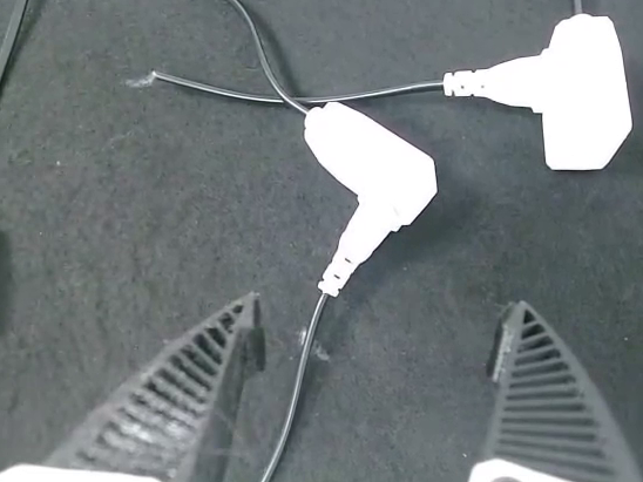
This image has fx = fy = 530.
Prompt: Length of the straight line joining pixel (475, 140) and pixel (349, 123)? In centimeters, please.
Response: Approximately 5.3 cm.

Prompt: Is pixel (427, 199) more than 8 cm from where the picture was taken? (Y/N)
Response: Y.

Prompt: From pixel (501, 262), how far is pixel (306, 12)? In centimeters, please.
Response: Approximately 14.4 cm.

Prompt: How much distance separates the camera from pixel (475, 140)? In centimeters, please.
Response: Approximately 21.6 cm.

Prompt: I want to know how far pixel (306, 12) is from the camera. In centimeters, please.
Response: Approximately 24.8 cm.

Prompt: Find the distance between pixel (537, 279) and the camera. In centimeters, please.
Response: Approximately 19.8 cm.

Prompt: Find the distance between pixel (349, 123) and the camera. In centimeters, please.
Response: Approximately 20.3 cm.

Prompt: How far away from the viewer does pixel (501, 262) sit? In centimeters, please.
Response: Approximately 20.1 cm.

